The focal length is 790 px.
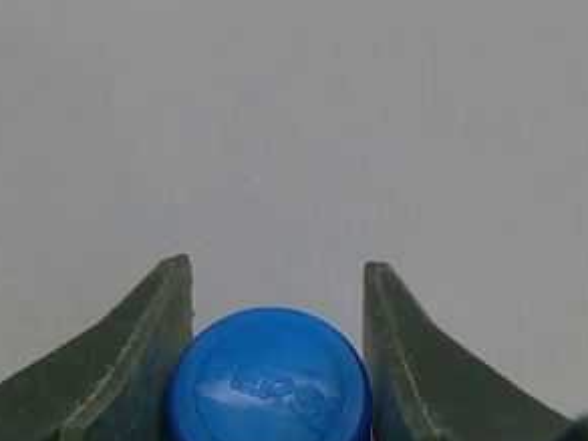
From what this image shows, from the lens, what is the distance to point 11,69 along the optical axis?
31.7 cm

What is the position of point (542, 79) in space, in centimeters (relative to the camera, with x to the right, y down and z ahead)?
(10.3, -5.9, 32.2)

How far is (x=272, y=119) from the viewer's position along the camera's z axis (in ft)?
1.070

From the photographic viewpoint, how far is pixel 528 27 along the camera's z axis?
1.031 feet

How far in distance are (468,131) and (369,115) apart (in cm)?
4.3

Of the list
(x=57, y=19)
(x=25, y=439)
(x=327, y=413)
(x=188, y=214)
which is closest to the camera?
(x=25, y=439)

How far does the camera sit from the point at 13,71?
1.041ft

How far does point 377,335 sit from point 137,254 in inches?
9.87

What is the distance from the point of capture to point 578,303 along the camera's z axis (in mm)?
358

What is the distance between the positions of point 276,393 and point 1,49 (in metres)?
0.241

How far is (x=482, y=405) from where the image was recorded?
82 millimetres

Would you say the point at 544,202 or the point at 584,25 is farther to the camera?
the point at 544,202

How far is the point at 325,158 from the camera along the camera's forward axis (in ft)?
1.089

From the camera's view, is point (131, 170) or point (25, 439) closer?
point (25, 439)

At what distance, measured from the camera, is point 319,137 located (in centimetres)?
32.9

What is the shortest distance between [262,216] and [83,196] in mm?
76

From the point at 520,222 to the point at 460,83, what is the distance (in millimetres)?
68

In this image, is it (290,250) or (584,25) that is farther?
(290,250)

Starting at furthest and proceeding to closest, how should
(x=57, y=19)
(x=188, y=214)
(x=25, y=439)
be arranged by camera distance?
(x=188, y=214) > (x=57, y=19) > (x=25, y=439)

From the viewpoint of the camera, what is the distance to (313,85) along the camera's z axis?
0.322 metres

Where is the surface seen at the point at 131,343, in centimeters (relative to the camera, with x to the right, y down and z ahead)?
(-2.1, 1.6, 10.2)

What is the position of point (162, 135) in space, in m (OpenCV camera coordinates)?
(-0.054, -0.035, 0.327)

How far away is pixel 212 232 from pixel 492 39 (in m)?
0.143
